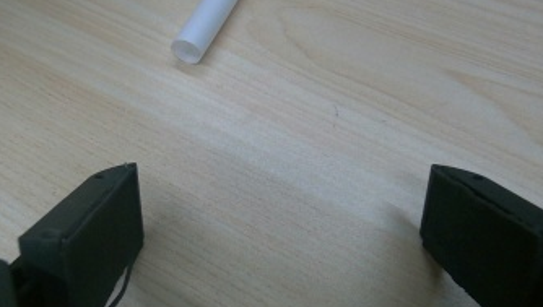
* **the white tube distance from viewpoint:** 13 cm
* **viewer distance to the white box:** Not in view
